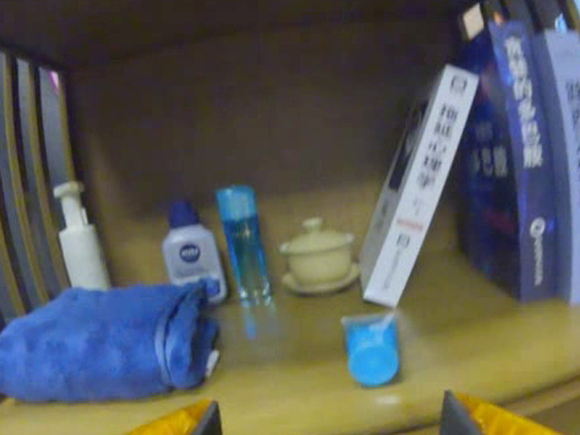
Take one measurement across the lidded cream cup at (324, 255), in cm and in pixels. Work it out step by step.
Physical size ≈ 7.4 cm
Endpoints: (282, 259), (354, 253)
Apparent size = √((354 − 282)² + (259 − 253)²) = 72 px
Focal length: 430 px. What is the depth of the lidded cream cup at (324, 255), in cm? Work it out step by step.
Depth = focal length × physical size ÷ apparent size = 430 × 7.4 ÷ 72 = 44.2 cm
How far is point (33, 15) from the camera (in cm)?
28.0
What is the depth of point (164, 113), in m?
0.492
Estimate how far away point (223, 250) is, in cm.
50.4
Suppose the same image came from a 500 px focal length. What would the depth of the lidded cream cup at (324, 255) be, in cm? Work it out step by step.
Depth = focal length × physical size ÷ apparent size = 500 × 7.4 ÷ 72 = 51.4 cm
